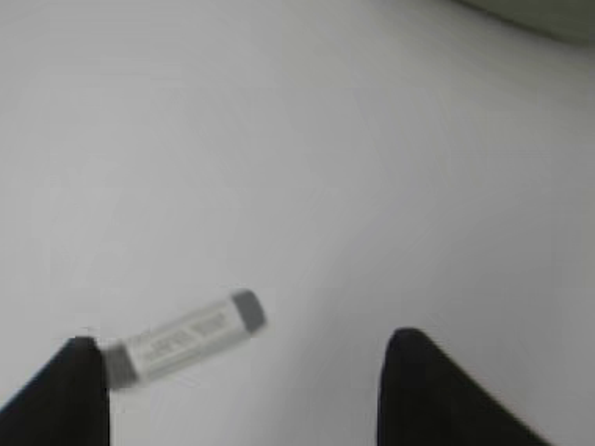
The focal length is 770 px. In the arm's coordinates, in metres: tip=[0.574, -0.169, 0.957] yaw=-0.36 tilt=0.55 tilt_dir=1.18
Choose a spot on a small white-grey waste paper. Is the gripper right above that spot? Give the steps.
Small white-grey waste paper: pixel (151, 356)
Going straight down, the gripper lands at: (229, 356)
Offset right in the picture ≈ -0.029 m
Offset up in the picture ≈ 0.001 m
Picture right, in the arm's axes = (cos(yaw), sin(yaw)) = (cos(-0.36), sin(-0.36)) = (0.936, -0.352)
Picture up, in the arm's axes = (-sin(yaw), cos(yaw)) = (0.352, 0.936)
Move = offset right × picture right + offset up × picture up = -0.029 × (0.936, -0.352) + 0.001 × (0.352, 0.936) = (-0.027, 0.011) m
Goal = tip + move = (0.574, -0.169) + (-0.027, 0.011) = (0.547, -0.158) m
Distance to move = √((-0.027)² + 0.011²) = 0.029 m
Lined up (within 0.02 m)? 0.029 ≥ 0.02, so no
